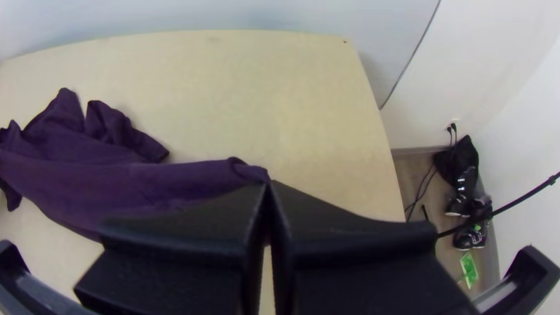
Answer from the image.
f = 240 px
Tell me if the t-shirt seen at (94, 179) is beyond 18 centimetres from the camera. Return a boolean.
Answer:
True
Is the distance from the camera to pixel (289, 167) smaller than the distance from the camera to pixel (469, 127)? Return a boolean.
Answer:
True
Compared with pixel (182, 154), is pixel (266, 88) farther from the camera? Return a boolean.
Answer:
True
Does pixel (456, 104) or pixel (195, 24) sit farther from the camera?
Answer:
Pixel (456, 104).
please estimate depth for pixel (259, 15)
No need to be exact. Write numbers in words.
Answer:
Fifty centimetres.
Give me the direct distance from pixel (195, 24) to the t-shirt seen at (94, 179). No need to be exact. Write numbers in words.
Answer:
Forty-four centimetres.
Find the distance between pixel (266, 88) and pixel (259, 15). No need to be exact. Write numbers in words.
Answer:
Twenty-four centimetres.
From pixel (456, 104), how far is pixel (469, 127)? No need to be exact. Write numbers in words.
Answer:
Thirty-seven centimetres.
